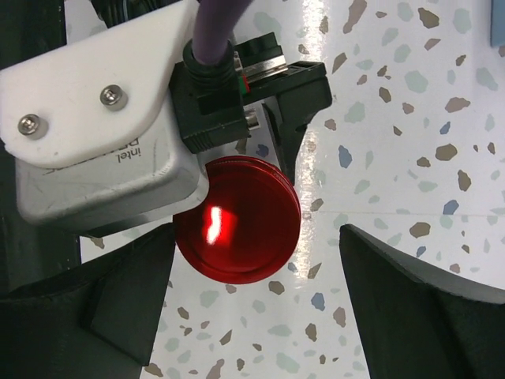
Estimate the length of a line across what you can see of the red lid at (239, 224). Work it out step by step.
Actual span ~ 6.4 cm
Opposite edges: (207, 275), (276, 167)
Apparent span = sqrt((276 - 207)**2 + (275 - 167)**2) = 128 px
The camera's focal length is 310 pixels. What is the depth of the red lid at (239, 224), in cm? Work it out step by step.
Distance = focal length * actual span / apparent span = 310 * 6.4 / 128 = 15.5 cm
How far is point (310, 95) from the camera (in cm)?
12.3
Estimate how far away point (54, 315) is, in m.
0.063
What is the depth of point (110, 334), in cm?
8.6
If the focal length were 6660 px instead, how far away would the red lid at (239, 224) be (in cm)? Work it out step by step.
Distance = focal length * actual span / apparent span = 6660 * 6.4 / 128 = 333.0 cm
